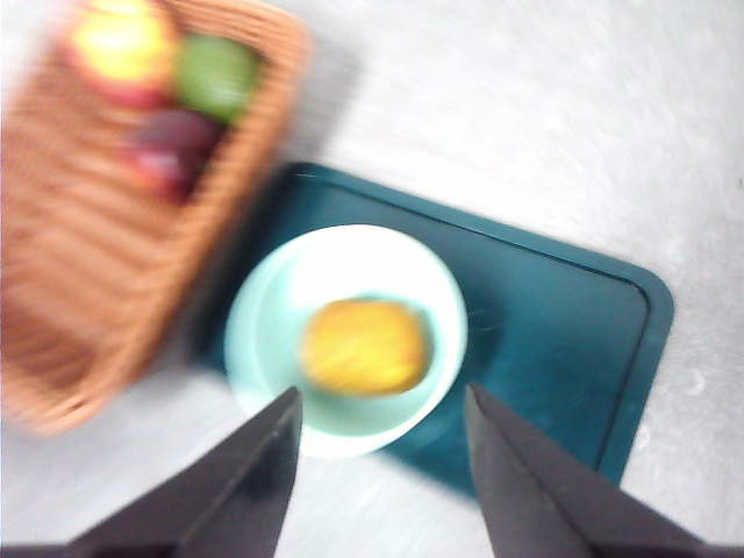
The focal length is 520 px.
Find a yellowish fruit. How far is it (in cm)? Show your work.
Pixel: (217, 79)
Edge pixels: (178, 62), (254, 91)
Span in the image = sqrt((254 - 178)^2 + (91 - 62)^2) = 81 px
True span ≈ 5.4 cm
Distance from the camera = focal length * true span / span in the image = 520 * 5.4 / 81 = 34.7 cm
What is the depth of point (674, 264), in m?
0.31
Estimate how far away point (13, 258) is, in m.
0.39
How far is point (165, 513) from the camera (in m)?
0.07
